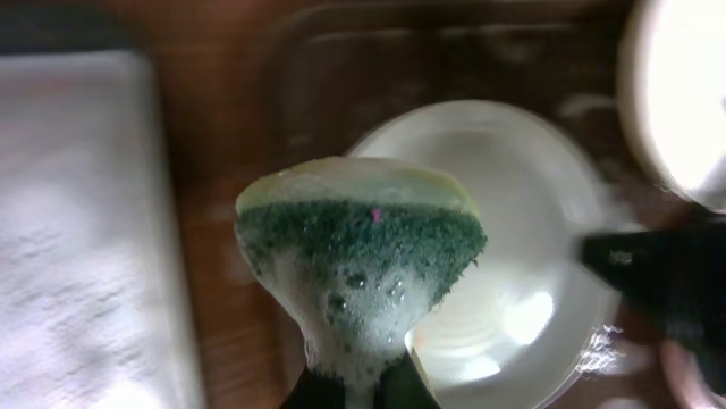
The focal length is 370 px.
What's the depth of the surface at (607,118) in this frame (cm)?
24.3 centimeters

the surface at (75,263) vs the surface at (526,21), which is further away
The surface at (526,21)

Measure how much further back the surface at (613,214) is relative to the surface at (665,238). (Unit: cm)
5.9 centimeters

The surface at (607,118) to the surface at (613,214), how far (cm)?
6.4 centimeters

Judging from the image, how far is the surface at (526,21) from the surface at (665,238) (cm)?
14.8 centimeters

How much distance separates the camera from the surface at (461,157) (cm)?
22.3 centimeters

distance from camera to the surface at (477,46) (cm)?
22.3 centimeters

